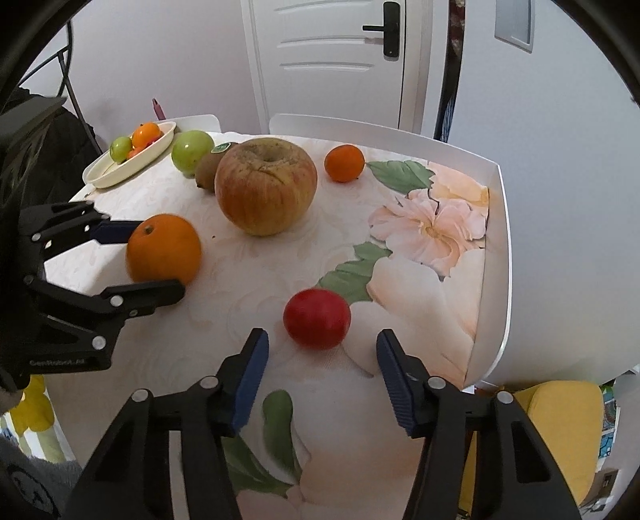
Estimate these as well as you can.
Any idea how wide the smooth red round fruit at (316, 317) is? Give it in inches.
1.3 in
How far back from the lens is the small orange at (163, 248)? Give it in inches.
4.9 in
